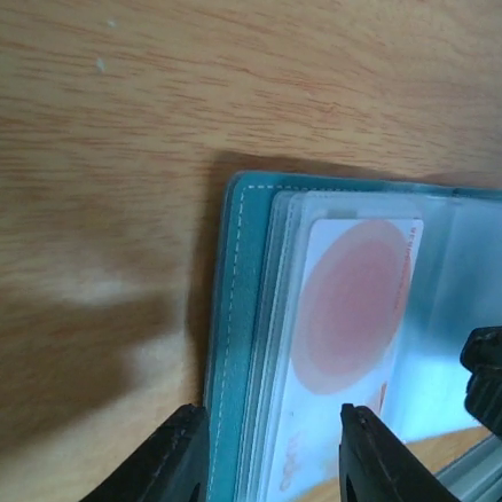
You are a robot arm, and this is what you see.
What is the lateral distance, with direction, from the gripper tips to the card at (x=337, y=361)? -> right: 1.8 cm
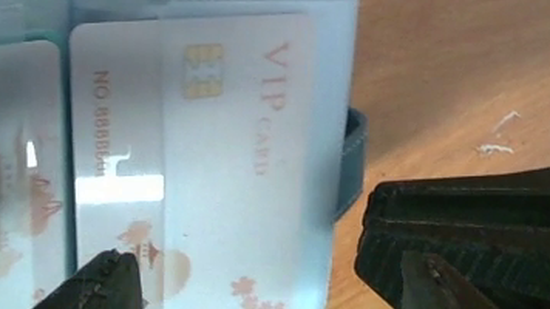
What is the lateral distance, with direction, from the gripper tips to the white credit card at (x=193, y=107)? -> left: 1.6 cm
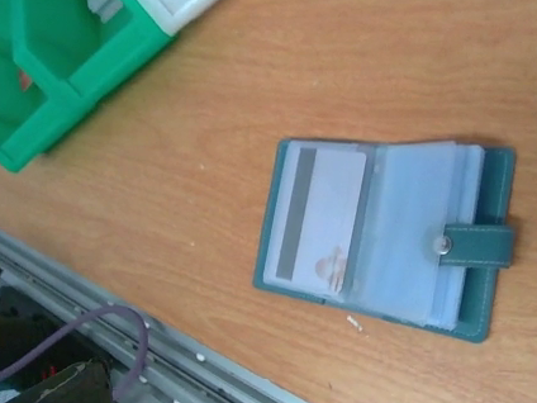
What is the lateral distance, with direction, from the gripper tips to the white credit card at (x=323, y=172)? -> left: 0.5 cm
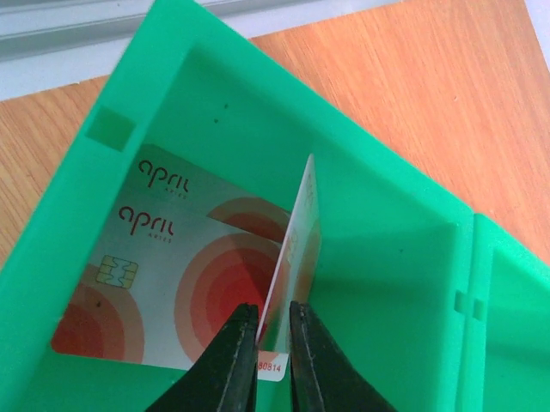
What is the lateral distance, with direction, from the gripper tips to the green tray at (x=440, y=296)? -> right: 5.2 cm
